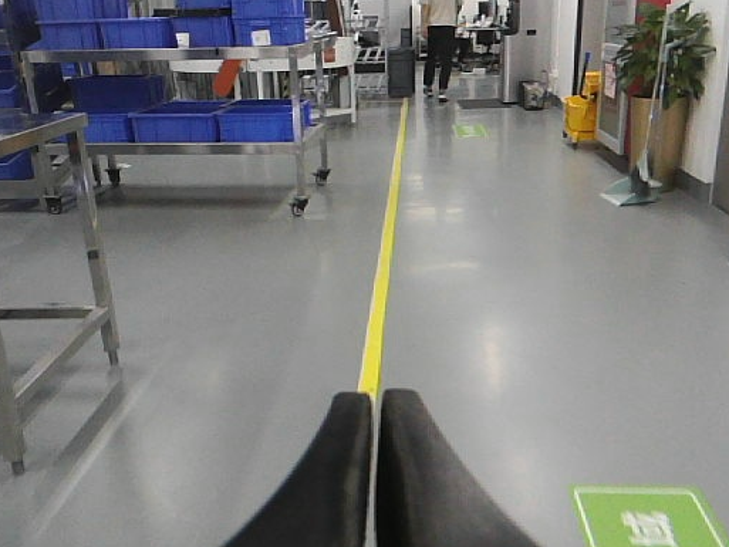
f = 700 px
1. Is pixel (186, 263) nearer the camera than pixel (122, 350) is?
no
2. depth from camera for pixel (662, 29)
11.9 feet
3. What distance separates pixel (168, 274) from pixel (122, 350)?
2.3 feet
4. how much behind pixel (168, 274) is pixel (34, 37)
3.1 feet
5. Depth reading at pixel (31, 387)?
5.8 feet
